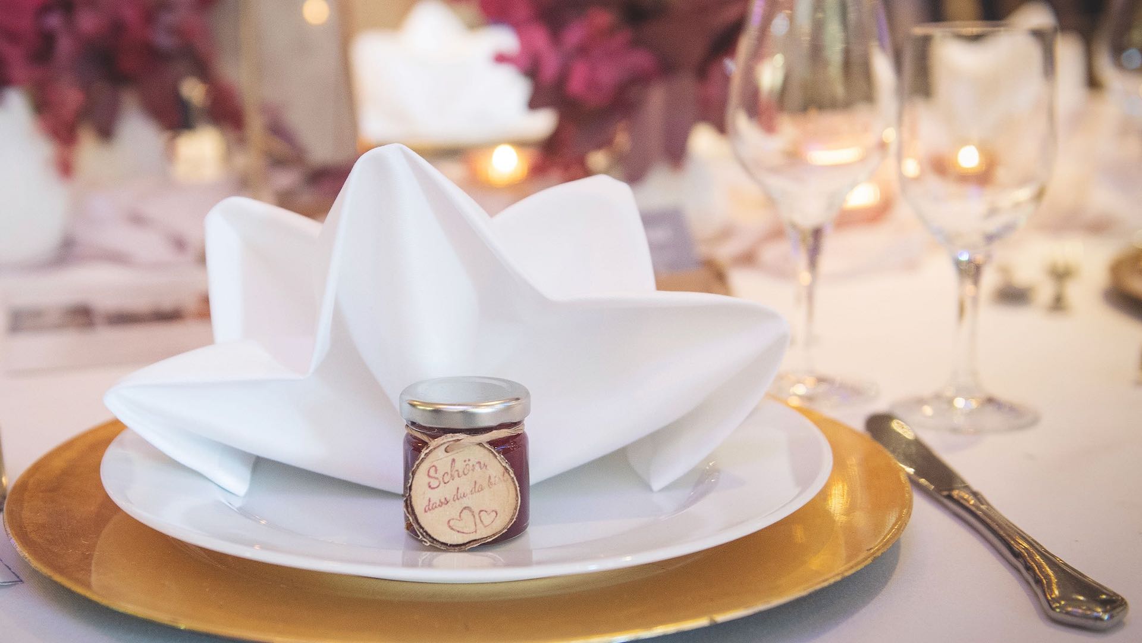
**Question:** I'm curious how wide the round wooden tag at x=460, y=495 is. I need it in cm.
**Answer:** The estimated width of the round wooden tag at x=460, y=495 is 3.9 centimeters.

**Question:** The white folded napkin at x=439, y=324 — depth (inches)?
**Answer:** Measured from the camera, the white folded napkin at x=439, y=324 is 22.3 inches away.

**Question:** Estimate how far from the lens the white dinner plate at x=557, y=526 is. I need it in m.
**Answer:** The white dinner plate at x=557, y=526 sits 0.555 meters from the camera.

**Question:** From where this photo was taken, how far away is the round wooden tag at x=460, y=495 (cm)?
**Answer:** Seen from the camera, the round wooden tag at x=460, y=495 lies at a depth of 52.4 centimeters.

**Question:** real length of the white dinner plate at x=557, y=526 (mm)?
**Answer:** The object referred to as the white dinner plate at x=557, y=526 is roughly 249 millimeters long.

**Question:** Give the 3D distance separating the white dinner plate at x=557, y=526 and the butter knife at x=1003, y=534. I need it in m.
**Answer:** The estimated distance from the butter knife at x=1003, y=534 to the white dinner plate at x=557, y=526 is 0.163 meters.

